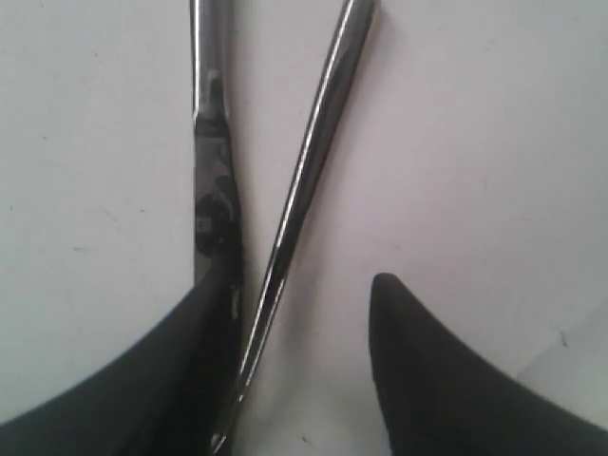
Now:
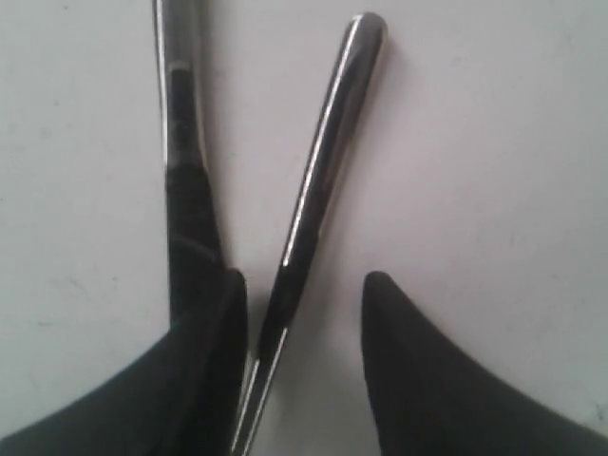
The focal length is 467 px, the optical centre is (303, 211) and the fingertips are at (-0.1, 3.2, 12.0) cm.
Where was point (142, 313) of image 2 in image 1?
[169, 243]
